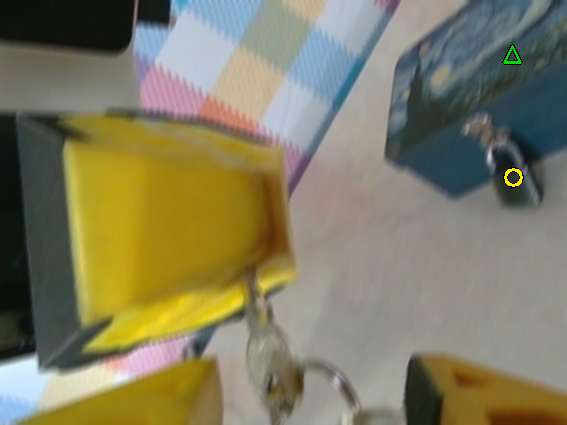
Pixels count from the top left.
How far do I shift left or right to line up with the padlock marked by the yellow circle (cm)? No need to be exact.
14 centimetres right or so.
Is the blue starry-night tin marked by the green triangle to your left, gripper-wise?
No
